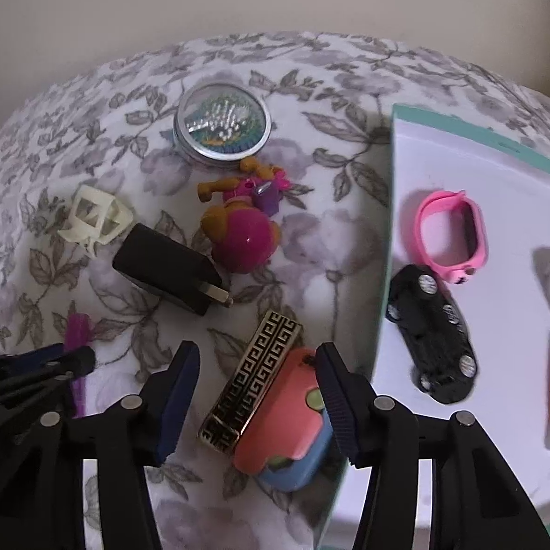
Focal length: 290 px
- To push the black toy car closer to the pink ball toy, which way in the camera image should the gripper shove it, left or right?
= left
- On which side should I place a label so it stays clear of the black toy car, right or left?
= left
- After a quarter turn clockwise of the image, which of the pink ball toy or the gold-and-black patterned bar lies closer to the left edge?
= the gold-and-black patterned bar
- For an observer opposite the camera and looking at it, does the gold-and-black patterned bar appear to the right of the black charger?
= no
